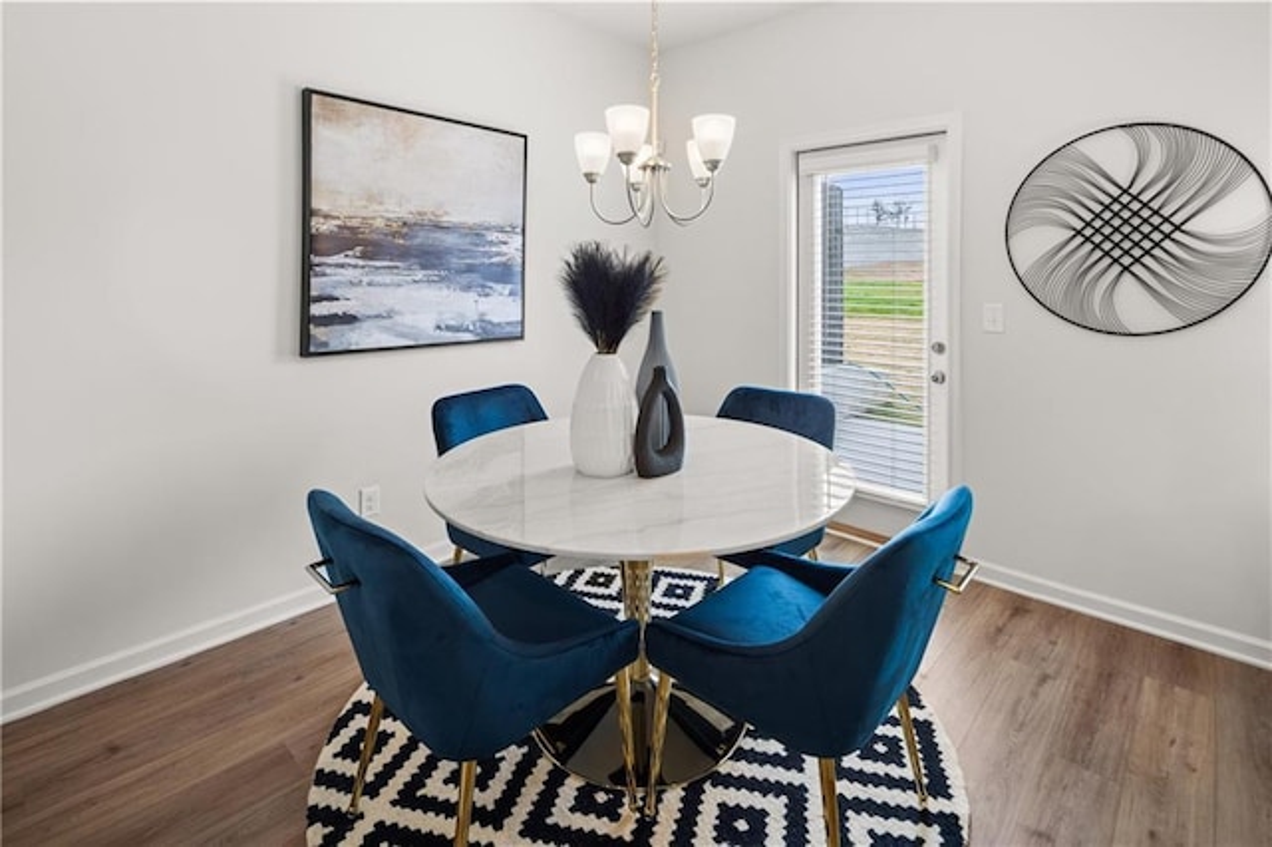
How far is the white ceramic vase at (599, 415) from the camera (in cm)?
178.0
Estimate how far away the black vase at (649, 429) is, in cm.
176.8
